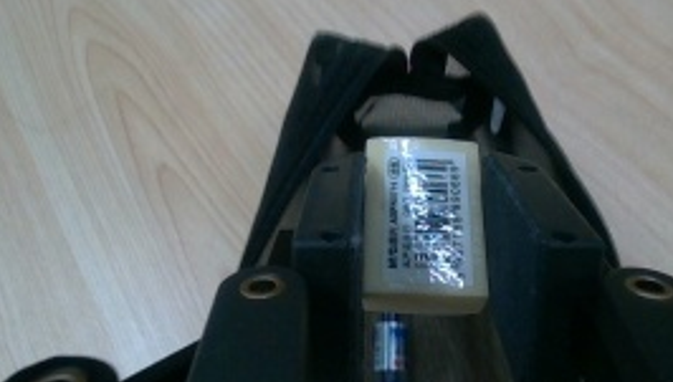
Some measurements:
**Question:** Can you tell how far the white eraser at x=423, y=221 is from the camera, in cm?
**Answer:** It's 10.1 cm away.

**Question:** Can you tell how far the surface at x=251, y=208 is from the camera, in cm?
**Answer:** It's 22.5 cm away.

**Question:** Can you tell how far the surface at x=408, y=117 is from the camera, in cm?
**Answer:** It's 22.7 cm away.

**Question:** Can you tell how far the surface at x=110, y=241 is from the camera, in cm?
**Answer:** It's 22.6 cm away.

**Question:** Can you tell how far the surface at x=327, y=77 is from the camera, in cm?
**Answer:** It's 16.7 cm away.

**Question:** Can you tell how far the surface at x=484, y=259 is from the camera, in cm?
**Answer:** It's 9.6 cm away.

